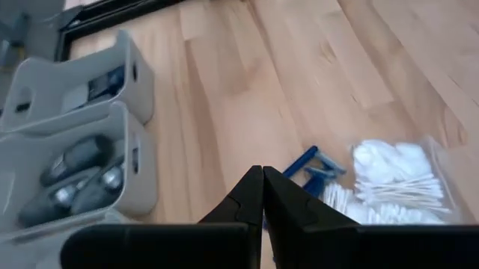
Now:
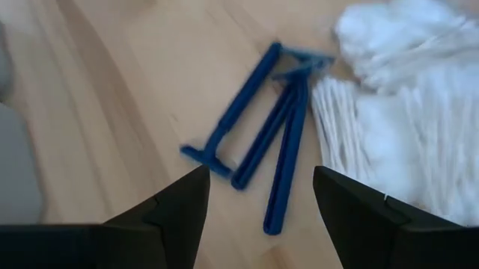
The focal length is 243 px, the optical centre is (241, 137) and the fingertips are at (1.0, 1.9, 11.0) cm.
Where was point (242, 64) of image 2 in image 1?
[288, 150]
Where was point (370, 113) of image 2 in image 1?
[352, 214]
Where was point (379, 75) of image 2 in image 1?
[367, 194]
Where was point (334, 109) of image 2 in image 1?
[334, 204]
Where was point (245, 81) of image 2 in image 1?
[290, 165]
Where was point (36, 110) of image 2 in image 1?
[162, 138]
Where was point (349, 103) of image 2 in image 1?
[343, 204]
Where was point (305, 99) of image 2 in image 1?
[320, 189]
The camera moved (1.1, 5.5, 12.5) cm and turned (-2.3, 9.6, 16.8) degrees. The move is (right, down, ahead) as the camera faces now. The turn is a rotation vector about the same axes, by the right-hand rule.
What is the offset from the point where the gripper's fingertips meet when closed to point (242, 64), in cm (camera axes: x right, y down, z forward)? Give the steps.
In image 1: (288, 150)
Lens distortion: small
Without the rotation = (288, 150) rotated by (2.3, -9.6, -16.8) degrees = (248, 132)
Parallax in y = 132 - 64 = 68 px
Pixels from centre = 132 - 137 = -5 px
Depth = (focal length × move down - pixels from centre × move ahead) / parallax = (243 × 5.5 - (-5) × 12.5) / 68 = (1336.5 - (-62.5)) / 68 = 1399 / 68 = 20.6 cm
Right of the camera = (x - centre x) × depth / focal length = (242 - 241) × 20.6 / 243 = 0.1 cm
Down from the camera = (y - centre y) × depth / focal length = (64 - 137) × 20.6 / 243 = -6.2 cm
Offset = (right, down, depth) - fingertips = (0.1, -6.2, 20.6) - (1.0, 1.9, 11.0) = (-0.9, -8.1, 9.6) cm
Between the fingers? no
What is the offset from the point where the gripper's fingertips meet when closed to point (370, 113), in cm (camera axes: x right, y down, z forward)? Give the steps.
In image 1: (352, 214)
Lens distortion: small
Without the rotation = (352, 214) rotated by (2.3, -9.6, -16.8) degrees = (320, 172)
Parallax in y = 172 - 113 = 59 px
Pixels from centre = 172 - 137 = 35 px
Depth = (focal length × move down - pixels from centre × move ahead) / parallax = (243 × 5.5 - 35 × 12.5) / 59 = (1336.5 - 437.5) / 59 = 899 / 59 = 15.2 cm
Right of the camera = (x - centre x) × depth / focal length = (370 - 241) × 15.2 / 243 = 8.1 cm
Down from the camera = (y - centre y) × depth / focal length = (113 - 137) × 15.2 / 243 = -1.5 cm
Offset = (right, down, depth) - fingertips = (8.1, -1.5, 15.2) - (1.0, 1.9, 11.0) = (7.1, -3.4, 4.2) cm
Between the fingers? no
